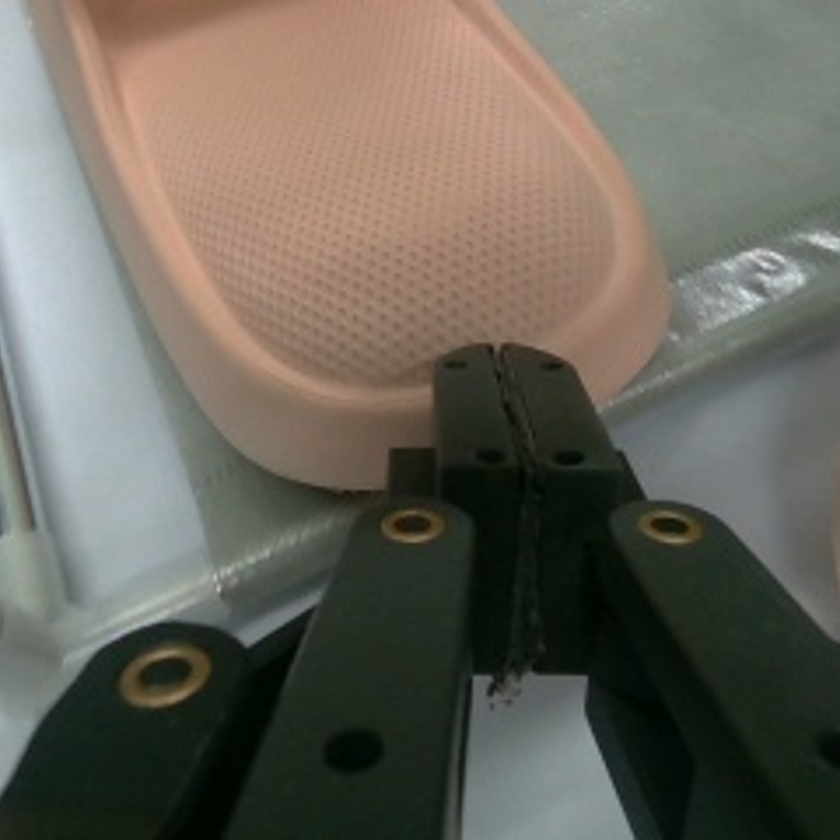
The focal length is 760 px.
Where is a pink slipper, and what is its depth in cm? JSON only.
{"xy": [372, 211], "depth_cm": 12.4}
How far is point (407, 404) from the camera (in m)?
0.114
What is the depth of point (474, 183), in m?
0.127
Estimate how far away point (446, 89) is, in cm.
14.2
